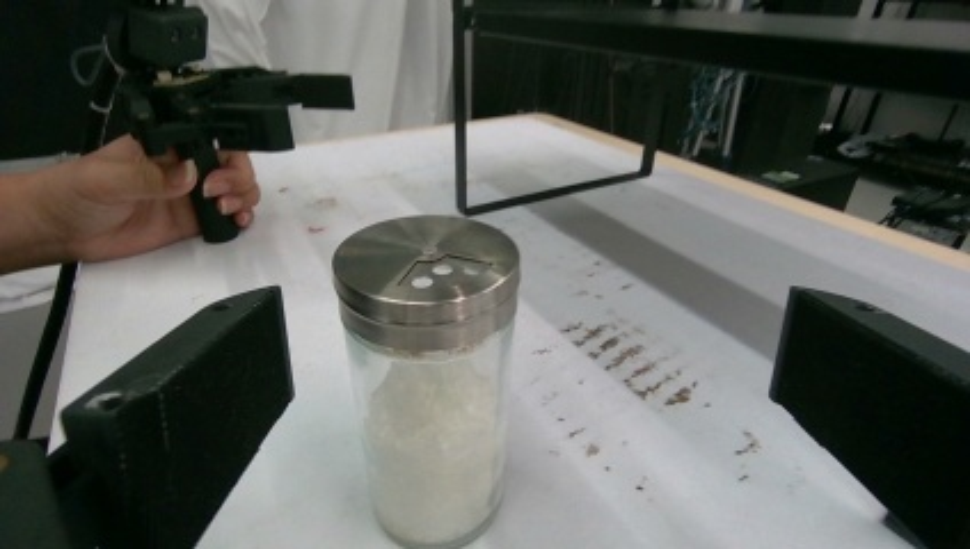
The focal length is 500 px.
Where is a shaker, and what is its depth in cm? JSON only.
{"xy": [428, 378], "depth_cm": 12.4}
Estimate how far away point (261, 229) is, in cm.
37.6
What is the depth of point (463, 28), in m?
0.34
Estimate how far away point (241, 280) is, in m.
0.31
